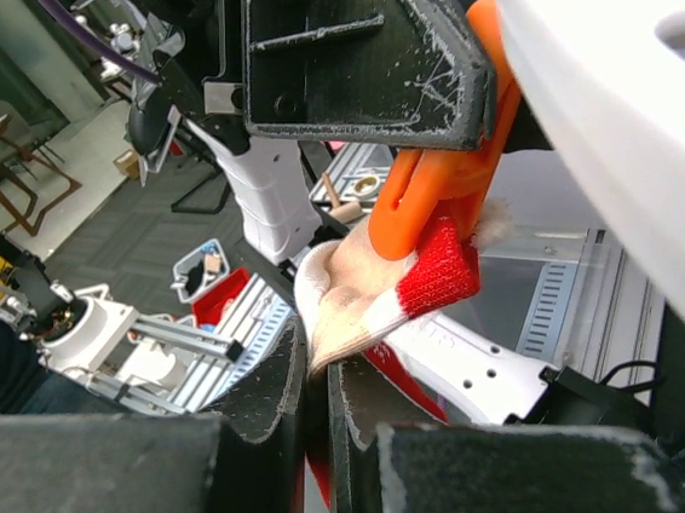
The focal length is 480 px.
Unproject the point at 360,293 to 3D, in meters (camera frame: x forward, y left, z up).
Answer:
(0.117, -0.004, -0.009)

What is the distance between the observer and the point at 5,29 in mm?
4048

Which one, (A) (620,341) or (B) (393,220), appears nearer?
(B) (393,220)

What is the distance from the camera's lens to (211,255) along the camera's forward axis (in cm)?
228.8

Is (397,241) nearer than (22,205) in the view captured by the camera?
Yes

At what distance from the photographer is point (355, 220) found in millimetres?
817

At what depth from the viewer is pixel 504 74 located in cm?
8.2

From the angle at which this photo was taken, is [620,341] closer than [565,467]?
No

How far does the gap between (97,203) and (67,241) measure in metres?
0.359

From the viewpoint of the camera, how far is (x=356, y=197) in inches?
34.11

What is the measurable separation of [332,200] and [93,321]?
0.468m

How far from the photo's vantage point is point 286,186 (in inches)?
14.84

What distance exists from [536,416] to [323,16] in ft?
1.026

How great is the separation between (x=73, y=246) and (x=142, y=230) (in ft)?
2.393

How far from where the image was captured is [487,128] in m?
0.082

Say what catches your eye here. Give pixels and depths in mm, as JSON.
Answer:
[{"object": "red sock", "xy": [392, 288], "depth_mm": 109}]

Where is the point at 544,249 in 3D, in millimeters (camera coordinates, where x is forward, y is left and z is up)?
(610, -257, 8)

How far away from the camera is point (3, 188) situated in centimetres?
404.7
